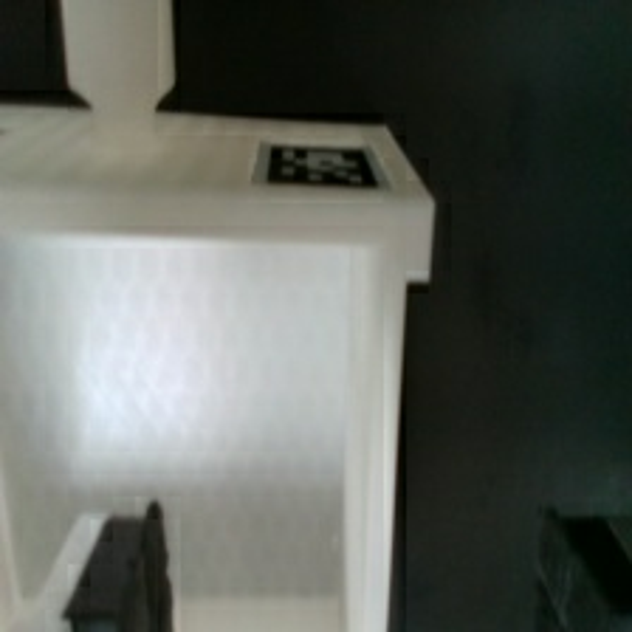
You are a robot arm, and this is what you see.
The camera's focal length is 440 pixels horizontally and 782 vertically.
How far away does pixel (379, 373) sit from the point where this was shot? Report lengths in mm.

Approximately 77 mm

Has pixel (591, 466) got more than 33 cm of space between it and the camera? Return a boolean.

False

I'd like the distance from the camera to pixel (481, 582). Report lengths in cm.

Approximately 14.4 cm

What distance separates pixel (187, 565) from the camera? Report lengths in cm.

Approximately 13.5 cm

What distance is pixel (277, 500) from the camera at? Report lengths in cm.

Approximately 13.2 cm

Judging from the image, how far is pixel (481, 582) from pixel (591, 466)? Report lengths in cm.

Approximately 3.9 cm

